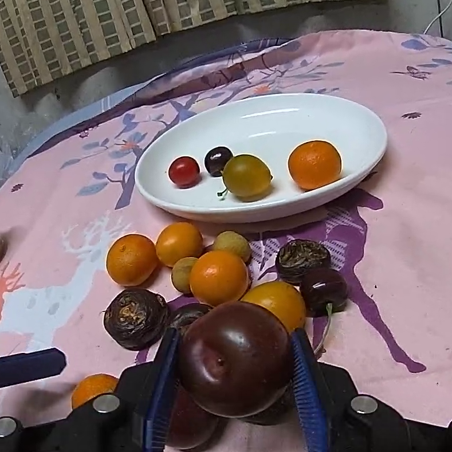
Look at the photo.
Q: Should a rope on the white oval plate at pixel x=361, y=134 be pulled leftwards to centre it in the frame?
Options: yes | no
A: yes
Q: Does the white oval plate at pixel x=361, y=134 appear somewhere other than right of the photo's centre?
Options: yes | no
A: no
